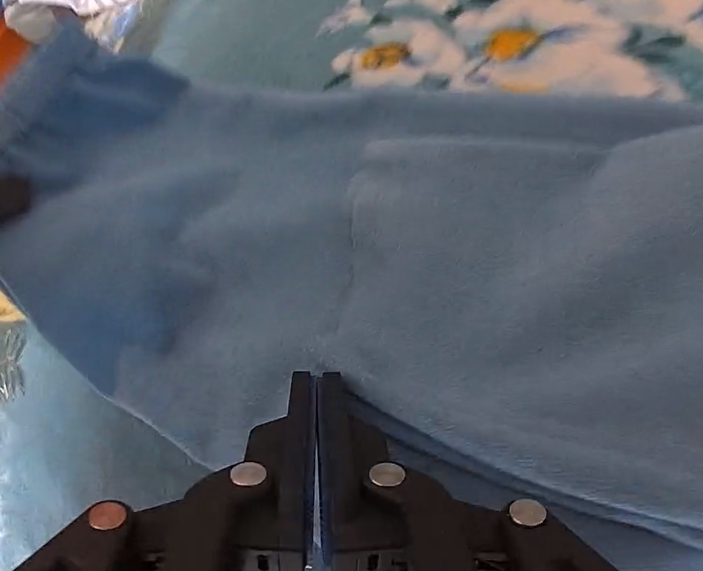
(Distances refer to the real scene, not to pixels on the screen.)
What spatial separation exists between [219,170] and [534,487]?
16.6 centimetres

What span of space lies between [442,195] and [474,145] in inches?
0.87

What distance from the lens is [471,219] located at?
139mm

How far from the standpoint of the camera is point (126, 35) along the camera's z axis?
0.372 m

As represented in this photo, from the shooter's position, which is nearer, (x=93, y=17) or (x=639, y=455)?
(x=639, y=455)

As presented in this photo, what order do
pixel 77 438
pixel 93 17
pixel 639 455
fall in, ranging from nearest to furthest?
pixel 639 455 → pixel 77 438 → pixel 93 17

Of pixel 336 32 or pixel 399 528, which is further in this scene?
pixel 336 32

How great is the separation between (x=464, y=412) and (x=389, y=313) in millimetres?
40

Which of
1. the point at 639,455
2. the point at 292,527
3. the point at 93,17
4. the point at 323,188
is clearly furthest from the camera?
the point at 93,17

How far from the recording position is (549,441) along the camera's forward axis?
4.24 inches

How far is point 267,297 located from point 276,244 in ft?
0.065

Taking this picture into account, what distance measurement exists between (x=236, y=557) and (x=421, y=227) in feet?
0.366

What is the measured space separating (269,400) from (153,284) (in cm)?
6.7

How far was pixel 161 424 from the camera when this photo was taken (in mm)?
158

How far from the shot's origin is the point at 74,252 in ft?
0.528

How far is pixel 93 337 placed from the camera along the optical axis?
162 mm

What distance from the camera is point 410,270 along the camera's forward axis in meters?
0.144

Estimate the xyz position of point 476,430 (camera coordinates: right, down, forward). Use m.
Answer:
(0.035, 0.040, 0.117)

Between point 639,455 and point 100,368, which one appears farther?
point 100,368

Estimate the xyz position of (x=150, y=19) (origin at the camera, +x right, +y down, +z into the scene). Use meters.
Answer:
(-0.191, -0.259, 0.355)

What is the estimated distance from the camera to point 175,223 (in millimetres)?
174

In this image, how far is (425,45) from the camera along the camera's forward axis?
195mm

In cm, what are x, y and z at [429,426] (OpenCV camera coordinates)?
(2.2, 4.0, 12.3)
